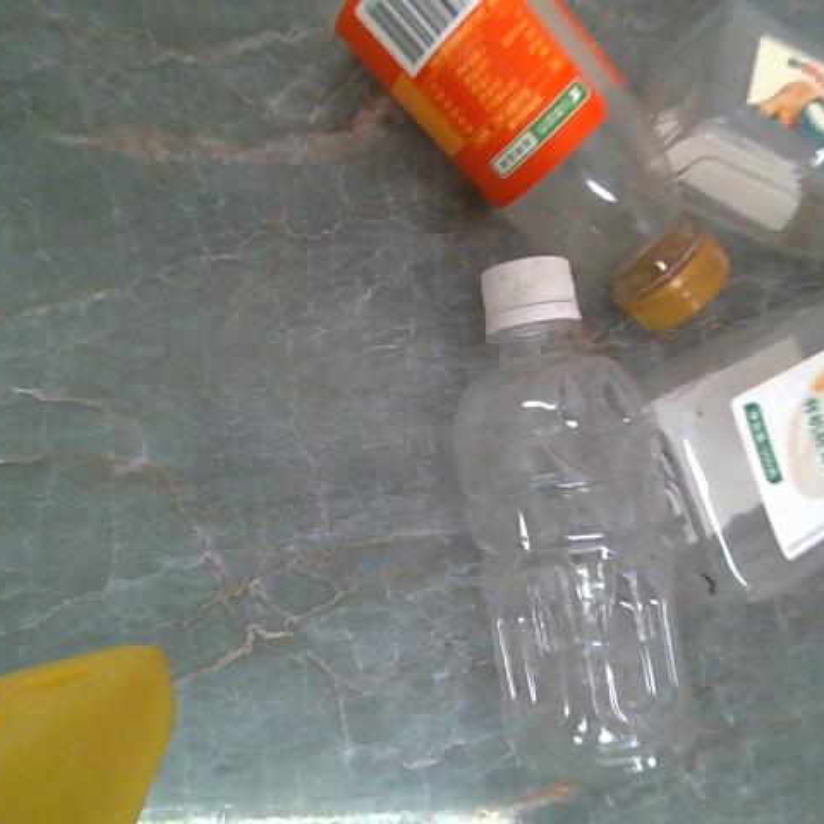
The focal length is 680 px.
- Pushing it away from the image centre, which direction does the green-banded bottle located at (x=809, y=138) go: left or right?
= right
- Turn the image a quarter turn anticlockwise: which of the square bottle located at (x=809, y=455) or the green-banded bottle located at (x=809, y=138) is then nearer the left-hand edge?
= the green-banded bottle
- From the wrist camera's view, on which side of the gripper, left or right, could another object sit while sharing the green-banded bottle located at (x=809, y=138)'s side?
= right
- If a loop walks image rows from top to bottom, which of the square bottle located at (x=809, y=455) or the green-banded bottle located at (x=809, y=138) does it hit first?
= the green-banded bottle
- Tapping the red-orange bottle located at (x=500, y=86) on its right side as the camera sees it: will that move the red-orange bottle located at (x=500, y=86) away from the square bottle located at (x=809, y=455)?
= yes
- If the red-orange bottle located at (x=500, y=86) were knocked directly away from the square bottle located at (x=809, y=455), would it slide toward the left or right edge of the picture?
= left
